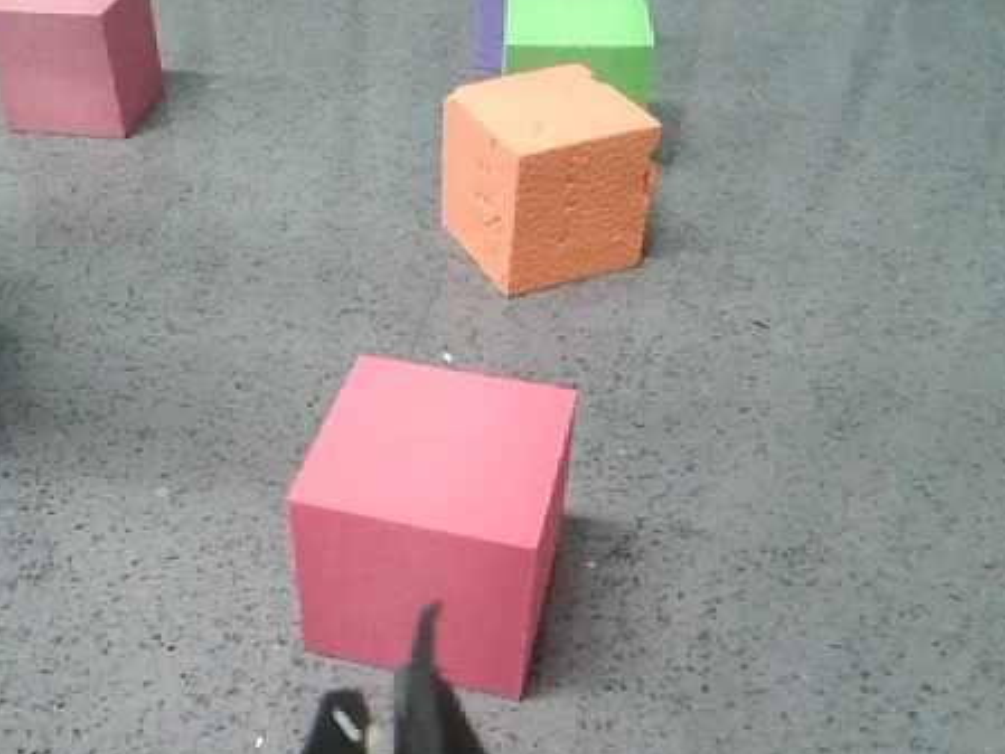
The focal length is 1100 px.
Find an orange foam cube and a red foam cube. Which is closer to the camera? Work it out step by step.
Orange foam cube: at (547, 173), depth ≈ 39.9 cm
Red foam cube: at (428, 491), depth ≈ 26.7 cm
Depths: 26.7 < 39.9
Closer: red foam cube
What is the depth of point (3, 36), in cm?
51.2
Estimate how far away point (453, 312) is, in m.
0.425
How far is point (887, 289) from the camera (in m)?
0.428
